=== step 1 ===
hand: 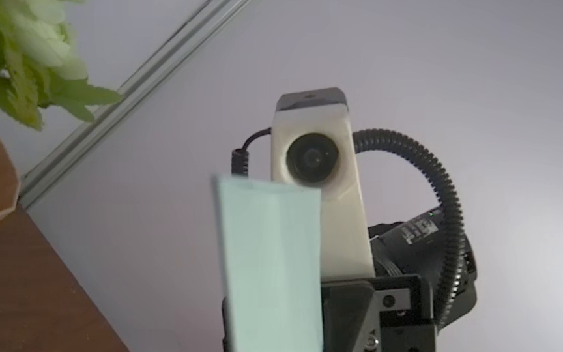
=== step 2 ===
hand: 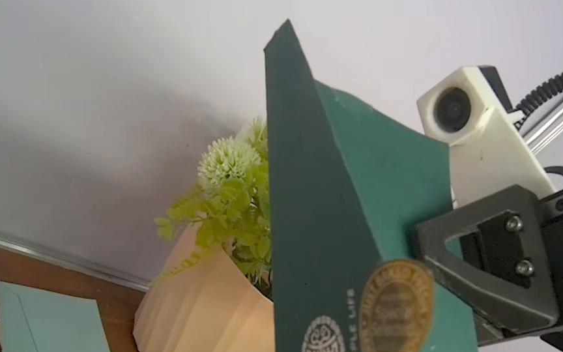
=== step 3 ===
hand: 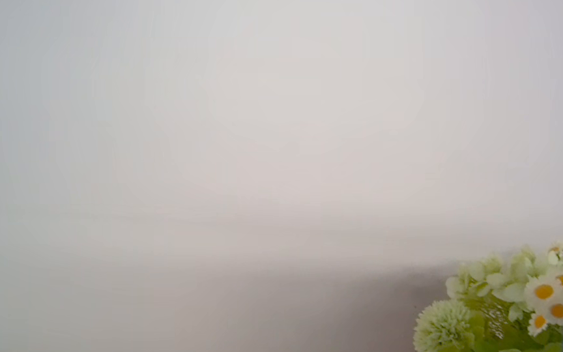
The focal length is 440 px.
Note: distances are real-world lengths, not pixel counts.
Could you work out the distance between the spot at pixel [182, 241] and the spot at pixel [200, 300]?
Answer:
72 millimeters
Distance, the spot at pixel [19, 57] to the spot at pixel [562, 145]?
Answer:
552 millimeters
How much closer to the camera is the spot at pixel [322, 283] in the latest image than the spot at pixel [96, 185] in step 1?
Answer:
233 millimeters
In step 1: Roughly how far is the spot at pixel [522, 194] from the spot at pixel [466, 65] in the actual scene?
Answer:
201 millimeters
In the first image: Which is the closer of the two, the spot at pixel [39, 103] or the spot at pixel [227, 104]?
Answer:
The spot at pixel [39, 103]
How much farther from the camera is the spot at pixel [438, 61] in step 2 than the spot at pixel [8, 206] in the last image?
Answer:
194 millimeters
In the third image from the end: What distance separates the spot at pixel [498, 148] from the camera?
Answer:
697 millimeters
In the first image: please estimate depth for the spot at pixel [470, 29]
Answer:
725 millimeters
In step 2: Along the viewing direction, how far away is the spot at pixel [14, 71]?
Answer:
431 millimeters
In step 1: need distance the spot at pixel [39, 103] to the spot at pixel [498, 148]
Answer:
635 millimeters
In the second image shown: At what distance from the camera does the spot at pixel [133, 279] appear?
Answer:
595 millimeters
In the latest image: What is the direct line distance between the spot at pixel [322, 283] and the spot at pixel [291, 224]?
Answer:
81 millimeters
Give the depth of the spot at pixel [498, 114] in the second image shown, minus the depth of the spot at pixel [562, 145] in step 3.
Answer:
-270 millimeters
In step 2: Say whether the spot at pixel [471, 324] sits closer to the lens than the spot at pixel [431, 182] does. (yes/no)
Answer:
Yes
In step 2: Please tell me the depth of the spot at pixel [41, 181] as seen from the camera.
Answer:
489 millimeters
